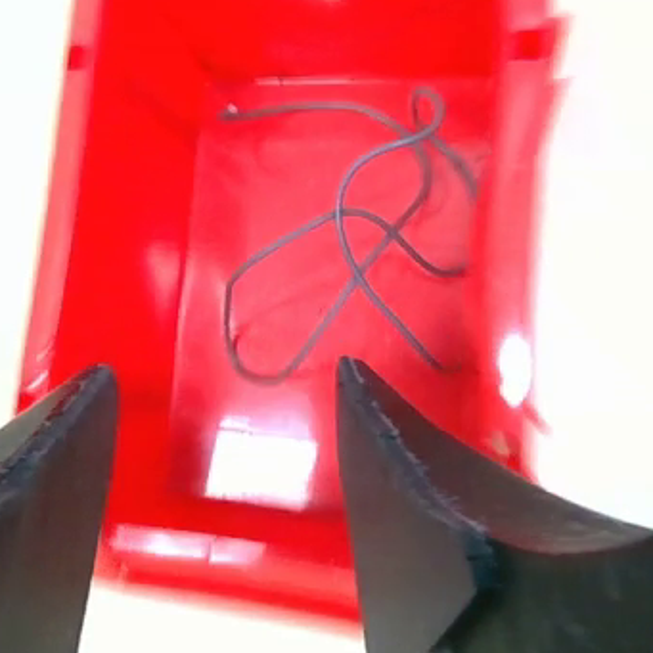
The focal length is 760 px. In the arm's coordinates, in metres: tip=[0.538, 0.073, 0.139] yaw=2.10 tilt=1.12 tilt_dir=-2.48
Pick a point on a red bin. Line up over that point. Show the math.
Red bin: at (202, 29)
Spot straight below the gripper: (322, 410)
Gap right in the image ≈ -0.023 m
Gap up in the image ≈ 0.112 m
Image right, in the arm's axes = (cos(yaw), sin(yaw)) = (cos(2.10), sin(2.10)) = (-0.505, 0.863)
Image up, in the arm's axes = (-sin(yaw), cos(yaw)) = (-0.863, -0.505)
Move = gap right × image right + gap up × image up = -0.023 × (-0.505, 0.863) + 0.112 × (-0.863, -0.505) = (-0.085, -0.076) m
New position = tip + move = (0.538, 0.073) + (-0.085, -0.076) = (0.453, -0.003) m
Length of the move = √((-0.085)² + (-0.076)²) = 0.114 m
Lined up before the move (within 0.02 m)? 0.114 ≥ 0.02, so no
